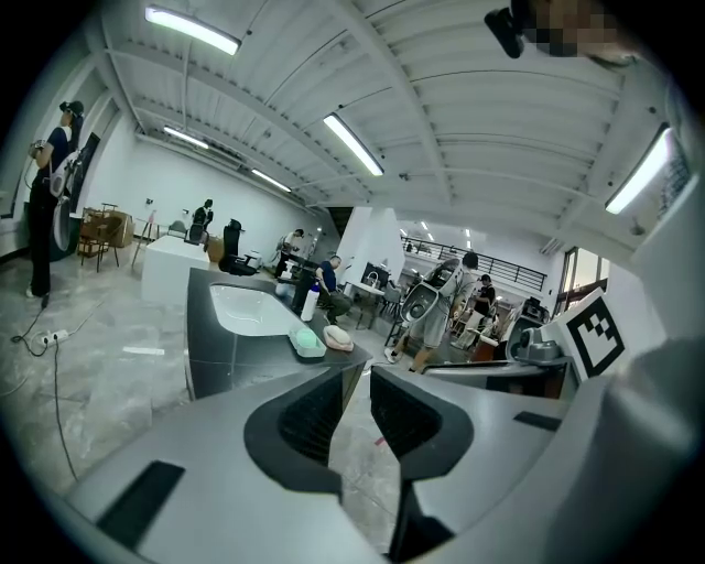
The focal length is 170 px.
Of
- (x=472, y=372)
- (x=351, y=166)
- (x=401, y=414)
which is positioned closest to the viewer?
(x=401, y=414)

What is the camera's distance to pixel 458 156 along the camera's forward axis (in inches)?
65.65

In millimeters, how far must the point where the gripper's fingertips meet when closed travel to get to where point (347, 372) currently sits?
376

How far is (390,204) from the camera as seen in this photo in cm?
333.3

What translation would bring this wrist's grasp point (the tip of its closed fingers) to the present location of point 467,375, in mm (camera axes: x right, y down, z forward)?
(83, 19, 3)

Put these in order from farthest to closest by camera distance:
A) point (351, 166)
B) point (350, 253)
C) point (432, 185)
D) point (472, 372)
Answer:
point (350, 253)
point (351, 166)
point (432, 185)
point (472, 372)

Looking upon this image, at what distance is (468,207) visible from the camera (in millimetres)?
2434

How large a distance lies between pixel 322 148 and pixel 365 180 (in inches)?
42.55

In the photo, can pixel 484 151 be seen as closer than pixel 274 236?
Yes

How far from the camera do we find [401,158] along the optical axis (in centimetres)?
213.8

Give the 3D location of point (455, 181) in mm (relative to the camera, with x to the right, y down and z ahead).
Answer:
(1577, -1683, 2172)

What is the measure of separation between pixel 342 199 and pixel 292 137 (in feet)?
7.15

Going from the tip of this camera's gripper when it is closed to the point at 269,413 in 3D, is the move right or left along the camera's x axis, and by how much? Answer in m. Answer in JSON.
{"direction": "left", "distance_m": 0.044}

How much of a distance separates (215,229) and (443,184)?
5141 millimetres

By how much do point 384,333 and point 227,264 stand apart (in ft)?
9.75

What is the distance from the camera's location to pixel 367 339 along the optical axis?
8.870 feet

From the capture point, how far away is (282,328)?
65.0 centimetres

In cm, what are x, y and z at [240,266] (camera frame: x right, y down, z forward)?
(-182.2, -32.7, 232.6)

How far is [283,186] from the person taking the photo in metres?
3.89

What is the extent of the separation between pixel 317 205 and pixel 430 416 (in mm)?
5264

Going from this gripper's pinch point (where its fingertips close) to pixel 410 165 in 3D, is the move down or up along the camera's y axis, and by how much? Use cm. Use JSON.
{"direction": "up", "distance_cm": 196.4}

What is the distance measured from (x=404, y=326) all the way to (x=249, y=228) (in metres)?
4.62

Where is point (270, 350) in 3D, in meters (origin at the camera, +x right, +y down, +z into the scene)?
(-0.204, 0.153, 0.358)

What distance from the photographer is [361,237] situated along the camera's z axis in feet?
11.79

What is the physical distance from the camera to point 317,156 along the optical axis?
248.2 cm

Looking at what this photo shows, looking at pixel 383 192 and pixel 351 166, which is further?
pixel 383 192

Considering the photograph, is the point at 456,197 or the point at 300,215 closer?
the point at 456,197
